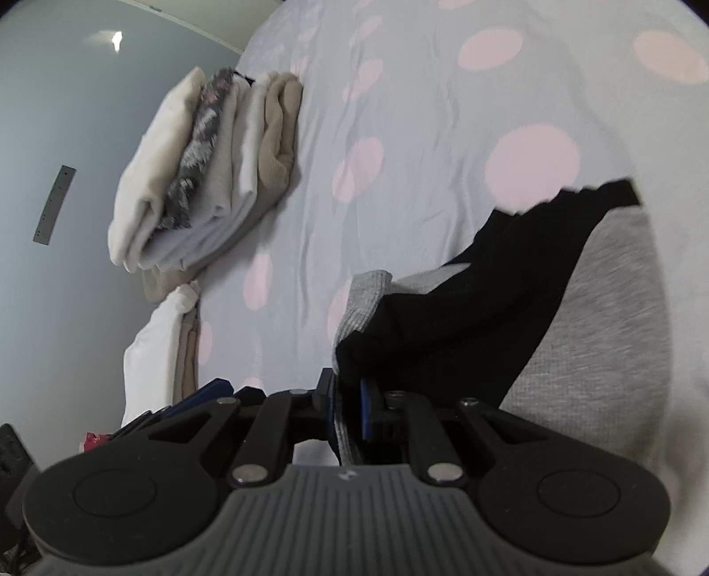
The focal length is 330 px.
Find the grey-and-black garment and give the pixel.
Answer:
[465, 310]

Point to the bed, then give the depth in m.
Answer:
(420, 133), 0.261 m

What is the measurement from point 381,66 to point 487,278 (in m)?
0.327

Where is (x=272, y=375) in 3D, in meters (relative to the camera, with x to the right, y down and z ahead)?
(-0.076, 0.079, 0.332)

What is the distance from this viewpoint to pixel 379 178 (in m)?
0.283

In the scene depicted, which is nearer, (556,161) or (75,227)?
(556,161)

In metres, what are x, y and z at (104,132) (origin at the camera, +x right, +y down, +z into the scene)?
(-1.312, -0.902, 1.286)

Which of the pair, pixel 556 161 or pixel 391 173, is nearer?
pixel 556 161

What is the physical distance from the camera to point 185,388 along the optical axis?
0.466 meters

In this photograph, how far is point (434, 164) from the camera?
243 mm

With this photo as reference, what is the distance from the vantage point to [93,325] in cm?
122.9

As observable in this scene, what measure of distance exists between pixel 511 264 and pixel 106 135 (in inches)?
78.61

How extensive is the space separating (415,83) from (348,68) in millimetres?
155

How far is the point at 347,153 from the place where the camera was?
1.066 feet

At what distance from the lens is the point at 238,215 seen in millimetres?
389

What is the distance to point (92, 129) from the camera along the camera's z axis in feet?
4.034

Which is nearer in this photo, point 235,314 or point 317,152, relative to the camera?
point 317,152

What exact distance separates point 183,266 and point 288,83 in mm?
344

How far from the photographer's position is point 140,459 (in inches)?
2.06
